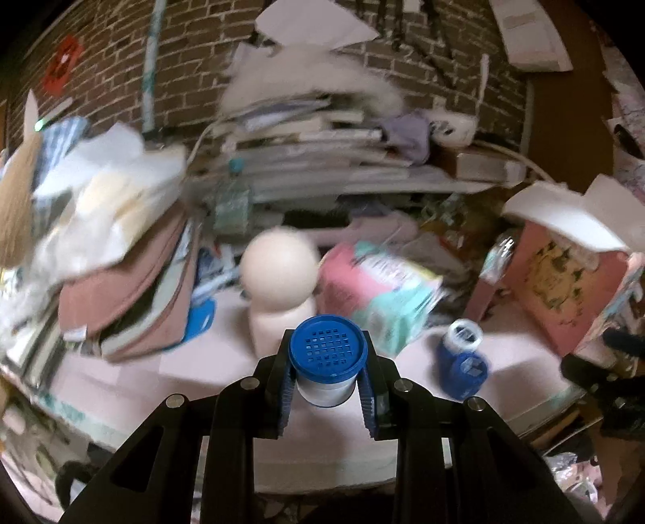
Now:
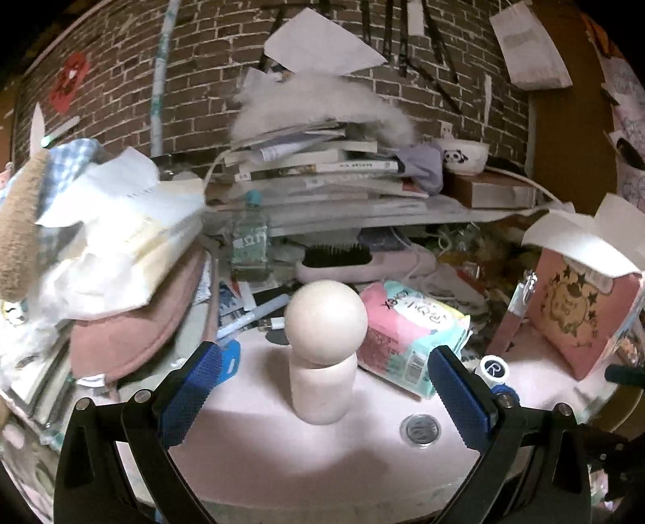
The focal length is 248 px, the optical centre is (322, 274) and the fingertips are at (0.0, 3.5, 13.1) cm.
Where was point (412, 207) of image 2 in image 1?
[393, 175]
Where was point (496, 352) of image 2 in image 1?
[470, 319]
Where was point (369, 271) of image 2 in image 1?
[346, 234]
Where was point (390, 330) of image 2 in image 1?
[352, 287]
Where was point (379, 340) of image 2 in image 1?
[341, 296]
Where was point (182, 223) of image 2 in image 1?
[160, 187]
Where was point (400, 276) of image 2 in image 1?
[378, 241]
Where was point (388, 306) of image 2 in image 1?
[353, 264]
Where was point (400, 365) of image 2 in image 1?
[362, 322]
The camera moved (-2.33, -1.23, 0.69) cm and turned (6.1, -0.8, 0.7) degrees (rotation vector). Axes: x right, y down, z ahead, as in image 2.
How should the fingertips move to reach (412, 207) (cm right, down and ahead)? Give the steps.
Match in image 1: (393, 175)
Lens distortion: small
With the camera's turn undone = (393, 175) rotated by (-6.1, 0.8, -0.7) degrees = (393, 203)
Disparity in x = 393 − 412 = -19 px
Pixels from centre = 393 − 322 = 71 px
Depth = (focal length × move right − pixels from centre × move ahead) ÷ disparity = (248 × (-2.33) − 71 × 0.69) ÷ (-19) = (-577.84 − 48.99) ÷ (-19) = -626.83 ÷ (-19) = 33.0 cm
Right of the camera ≈ 12.9 cm
Down from the camera ≈ -9.7 cm
Offset = (right, down, depth) − fingertips = (12.9, -9.7, 33.0) − (0.0, 3.5, 13.1) = (12.9, -13.2, 19.9) cm
Between the fingers? no
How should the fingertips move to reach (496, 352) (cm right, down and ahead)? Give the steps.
Match in image 1: (470, 319)
Lens distortion: too large to triangulate
Depth ≈ 18.2 cm
Right of the camera ≈ 16.3 cm
Down from the camera ≈ 7.2 cm
Offset = (right, down, depth) − fingertips = (16.3, 7.2, 18.2) − (0.0, 3.5, 13.1) = (16.3, 3.7, 5.1) cm
Between the fingers? no
